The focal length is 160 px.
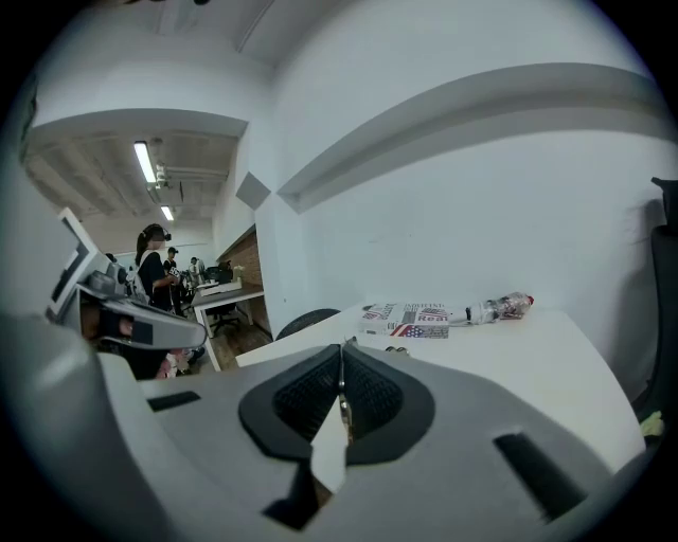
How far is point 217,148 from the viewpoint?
6.804 ft

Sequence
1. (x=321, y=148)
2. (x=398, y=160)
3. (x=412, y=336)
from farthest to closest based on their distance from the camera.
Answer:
(x=321, y=148), (x=398, y=160), (x=412, y=336)

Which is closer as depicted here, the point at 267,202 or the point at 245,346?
the point at 267,202

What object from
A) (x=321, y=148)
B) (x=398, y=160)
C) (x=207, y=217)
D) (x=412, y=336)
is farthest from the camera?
(x=207, y=217)

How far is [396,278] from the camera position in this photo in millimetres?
659

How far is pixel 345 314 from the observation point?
2.081ft

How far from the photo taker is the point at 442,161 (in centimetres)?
45.9

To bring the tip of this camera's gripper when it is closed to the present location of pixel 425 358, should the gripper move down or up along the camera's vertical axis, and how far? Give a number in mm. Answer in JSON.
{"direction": "down", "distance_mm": 150}

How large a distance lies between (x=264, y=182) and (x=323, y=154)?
20.00 inches

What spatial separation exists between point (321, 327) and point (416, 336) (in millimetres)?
314

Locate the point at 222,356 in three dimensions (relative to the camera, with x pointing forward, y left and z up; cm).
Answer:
(152.7, 140.6, -108.0)

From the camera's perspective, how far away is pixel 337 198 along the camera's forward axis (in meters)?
0.83

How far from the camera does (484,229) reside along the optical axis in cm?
40.8

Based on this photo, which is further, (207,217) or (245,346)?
(207,217)

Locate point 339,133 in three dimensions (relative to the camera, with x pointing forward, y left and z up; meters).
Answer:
(0.562, 0.000, 0.563)

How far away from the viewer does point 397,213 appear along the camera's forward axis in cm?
61.7

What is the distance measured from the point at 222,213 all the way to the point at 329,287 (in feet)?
11.58

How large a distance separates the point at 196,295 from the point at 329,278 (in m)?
1.82

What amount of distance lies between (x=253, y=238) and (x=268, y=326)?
116.7 cm

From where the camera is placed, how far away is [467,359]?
25.6 centimetres

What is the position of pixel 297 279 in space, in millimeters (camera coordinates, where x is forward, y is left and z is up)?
(1065, 289, -90)

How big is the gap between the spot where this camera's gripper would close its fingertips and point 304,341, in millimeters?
403

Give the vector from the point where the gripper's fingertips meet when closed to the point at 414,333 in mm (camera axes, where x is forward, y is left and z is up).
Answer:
(283, -210, -129)

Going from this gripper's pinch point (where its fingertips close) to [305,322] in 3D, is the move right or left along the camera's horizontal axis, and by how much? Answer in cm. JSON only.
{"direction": "left", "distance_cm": 21.4}

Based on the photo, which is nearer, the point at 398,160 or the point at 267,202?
the point at 398,160

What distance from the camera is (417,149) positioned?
1.667ft

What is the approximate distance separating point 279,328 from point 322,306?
42.5cm
